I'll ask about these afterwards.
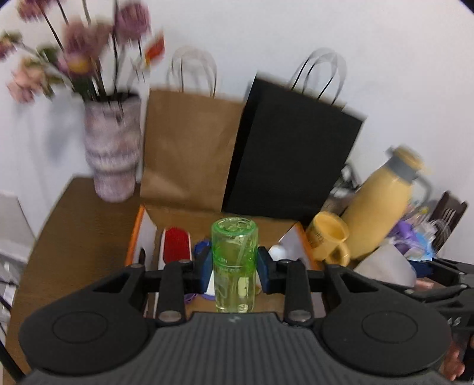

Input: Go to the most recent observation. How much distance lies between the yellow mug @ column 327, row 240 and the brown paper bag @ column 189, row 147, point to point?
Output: Around 37.7 centimetres
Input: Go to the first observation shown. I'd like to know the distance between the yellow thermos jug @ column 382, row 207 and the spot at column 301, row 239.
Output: Around 22.2 centimetres
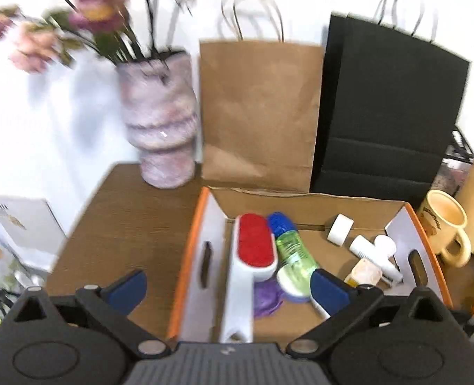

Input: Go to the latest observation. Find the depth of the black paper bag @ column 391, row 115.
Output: Around 36.0 centimetres
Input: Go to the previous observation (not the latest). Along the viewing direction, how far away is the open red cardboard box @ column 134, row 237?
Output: Around 34.3 centimetres
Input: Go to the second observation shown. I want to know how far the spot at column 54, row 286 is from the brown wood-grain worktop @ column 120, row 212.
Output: Around 18.1 centimetres
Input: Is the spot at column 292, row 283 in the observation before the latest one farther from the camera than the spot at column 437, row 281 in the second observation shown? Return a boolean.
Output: False
